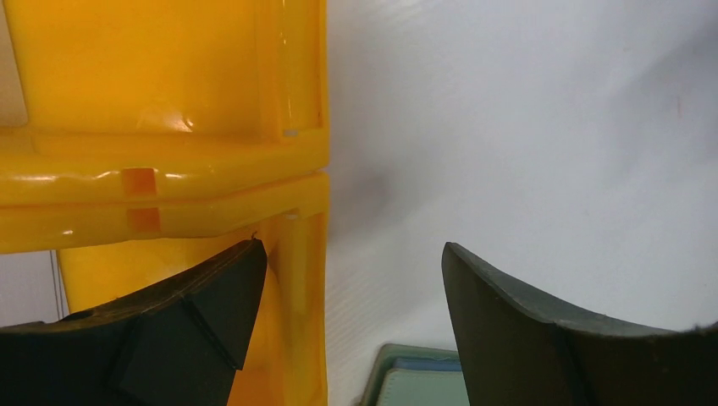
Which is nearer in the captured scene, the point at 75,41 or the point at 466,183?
the point at 75,41

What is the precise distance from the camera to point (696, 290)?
0.305m

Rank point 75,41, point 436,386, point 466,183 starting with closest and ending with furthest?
point 75,41 → point 466,183 → point 436,386

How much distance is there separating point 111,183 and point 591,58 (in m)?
0.243

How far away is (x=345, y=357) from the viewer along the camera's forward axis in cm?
20.9

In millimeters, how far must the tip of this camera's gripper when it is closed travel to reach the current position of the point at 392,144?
63

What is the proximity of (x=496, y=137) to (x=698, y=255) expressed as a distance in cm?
22.9

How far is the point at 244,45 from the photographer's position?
0.486ft

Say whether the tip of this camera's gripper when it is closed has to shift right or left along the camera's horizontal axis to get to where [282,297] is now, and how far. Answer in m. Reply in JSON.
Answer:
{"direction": "left", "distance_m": 0.027}

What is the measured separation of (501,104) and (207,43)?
0.148m

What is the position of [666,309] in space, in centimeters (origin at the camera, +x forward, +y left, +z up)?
(29.8, -24.9, -8.4)

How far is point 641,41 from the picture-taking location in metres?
0.220

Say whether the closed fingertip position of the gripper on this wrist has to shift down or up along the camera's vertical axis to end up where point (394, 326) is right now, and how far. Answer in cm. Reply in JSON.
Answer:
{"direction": "down", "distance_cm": 5.3}

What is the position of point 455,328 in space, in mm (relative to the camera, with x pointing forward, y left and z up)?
(125, -31, -41)

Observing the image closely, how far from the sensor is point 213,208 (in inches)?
4.14

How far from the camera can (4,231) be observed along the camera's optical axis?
0.293 feet

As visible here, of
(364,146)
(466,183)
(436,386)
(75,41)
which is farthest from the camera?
(436,386)

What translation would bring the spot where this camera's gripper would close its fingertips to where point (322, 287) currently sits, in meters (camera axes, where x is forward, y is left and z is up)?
(0.005, 0.013, -0.017)

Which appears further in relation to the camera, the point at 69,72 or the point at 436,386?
the point at 436,386

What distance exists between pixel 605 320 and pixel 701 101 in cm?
27.4

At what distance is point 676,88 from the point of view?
23.9 centimetres

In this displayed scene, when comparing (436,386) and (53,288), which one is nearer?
(53,288)

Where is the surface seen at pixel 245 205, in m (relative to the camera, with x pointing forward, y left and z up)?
(0.111, 0.036, 0.000)

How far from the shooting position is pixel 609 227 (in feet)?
0.827

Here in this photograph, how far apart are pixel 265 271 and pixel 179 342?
68 millimetres

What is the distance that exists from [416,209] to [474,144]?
4.8cm

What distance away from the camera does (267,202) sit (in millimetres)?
117
